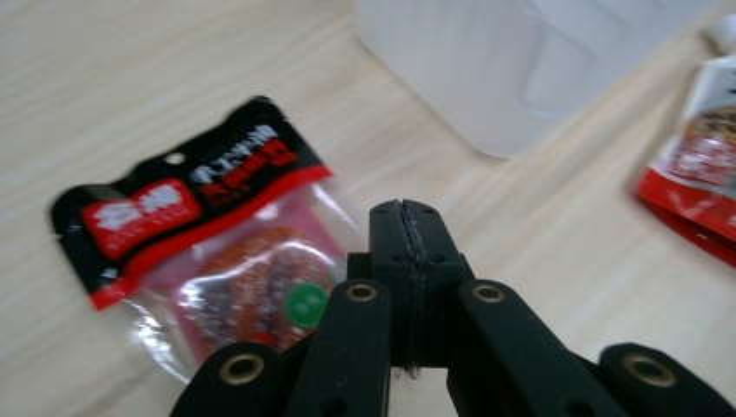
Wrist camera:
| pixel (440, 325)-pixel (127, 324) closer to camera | Pixel (440, 325) |
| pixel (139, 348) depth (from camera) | 0.16 metres |
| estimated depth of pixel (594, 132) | 0.22 metres |
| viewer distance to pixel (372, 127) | 0.21 metres |
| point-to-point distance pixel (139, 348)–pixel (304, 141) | 0.12 metres |
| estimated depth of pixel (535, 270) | 0.18 metres |
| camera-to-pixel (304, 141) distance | 0.19 metres |
